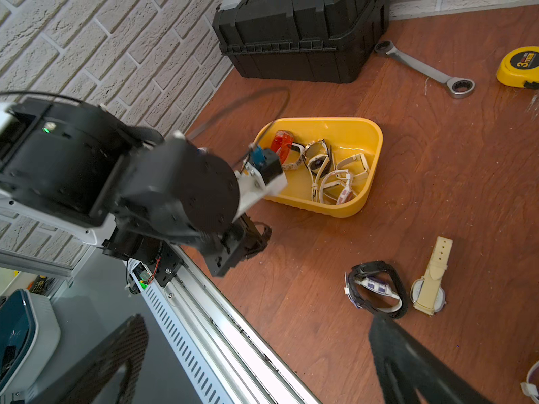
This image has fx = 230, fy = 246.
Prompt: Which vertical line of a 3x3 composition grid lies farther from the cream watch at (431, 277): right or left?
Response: left

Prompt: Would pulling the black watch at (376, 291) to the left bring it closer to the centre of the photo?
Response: yes

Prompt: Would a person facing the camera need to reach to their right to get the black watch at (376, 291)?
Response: no

